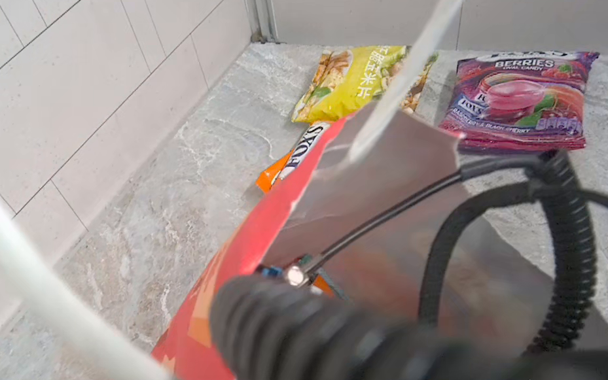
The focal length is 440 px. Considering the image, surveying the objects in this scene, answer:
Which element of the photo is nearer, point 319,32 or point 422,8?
point 422,8

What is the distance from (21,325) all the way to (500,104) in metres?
0.597

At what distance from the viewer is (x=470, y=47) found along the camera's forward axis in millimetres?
774

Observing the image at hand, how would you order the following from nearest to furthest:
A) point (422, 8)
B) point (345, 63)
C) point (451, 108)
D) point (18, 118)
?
point (18, 118), point (451, 108), point (345, 63), point (422, 8)

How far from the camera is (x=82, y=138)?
0.566 metres

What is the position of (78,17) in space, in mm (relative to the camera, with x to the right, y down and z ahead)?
(-276, -192, 541)

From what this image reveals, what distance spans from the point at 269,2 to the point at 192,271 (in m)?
0.560

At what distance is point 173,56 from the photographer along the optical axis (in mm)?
685

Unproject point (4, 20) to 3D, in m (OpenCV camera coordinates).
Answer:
(-0.322, -0.170, 0.465)

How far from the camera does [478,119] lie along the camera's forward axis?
22.52 inches

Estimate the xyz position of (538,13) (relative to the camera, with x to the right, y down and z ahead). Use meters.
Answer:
(0.298, -0.204, 0.711)

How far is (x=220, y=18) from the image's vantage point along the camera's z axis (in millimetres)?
761

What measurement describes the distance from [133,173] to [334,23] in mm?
444

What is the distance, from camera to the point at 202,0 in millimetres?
719

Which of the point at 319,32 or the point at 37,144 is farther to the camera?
the point at 319,32

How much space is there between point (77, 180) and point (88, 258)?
4.66 inches

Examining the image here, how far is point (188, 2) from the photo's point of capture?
69.3 cm

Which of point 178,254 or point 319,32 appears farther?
point 319,32

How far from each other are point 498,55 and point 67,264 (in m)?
0.588

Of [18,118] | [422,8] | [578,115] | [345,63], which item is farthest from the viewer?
[422,8]

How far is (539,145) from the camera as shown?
53.2 cm

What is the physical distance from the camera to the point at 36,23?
1.629ft

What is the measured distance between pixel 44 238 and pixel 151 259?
17.3 cm
